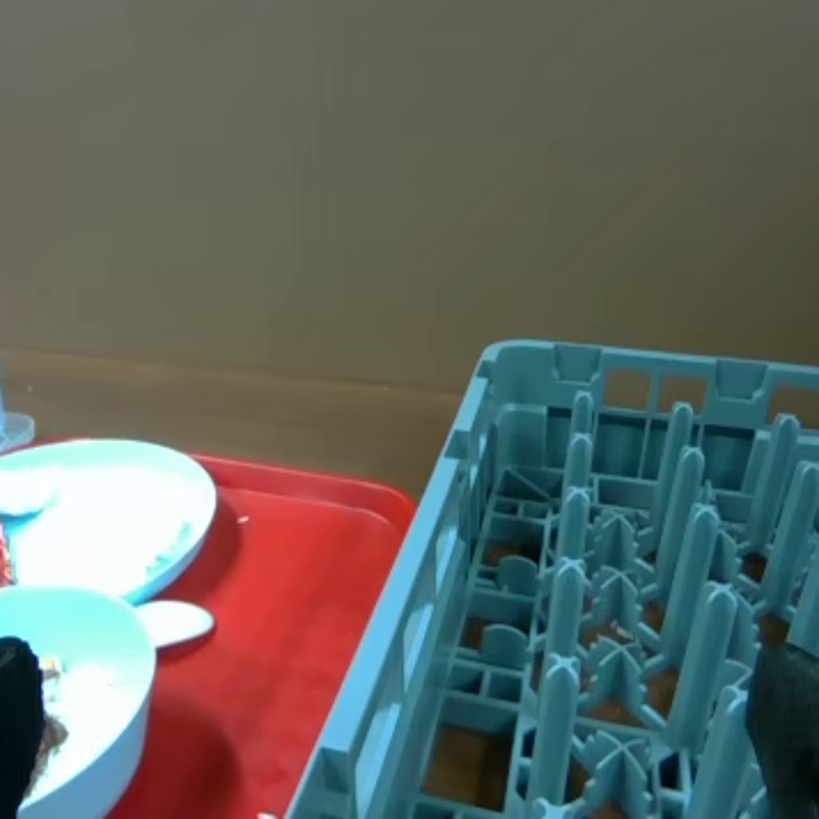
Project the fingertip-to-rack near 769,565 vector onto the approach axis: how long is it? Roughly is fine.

24 cm

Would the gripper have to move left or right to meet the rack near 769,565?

right

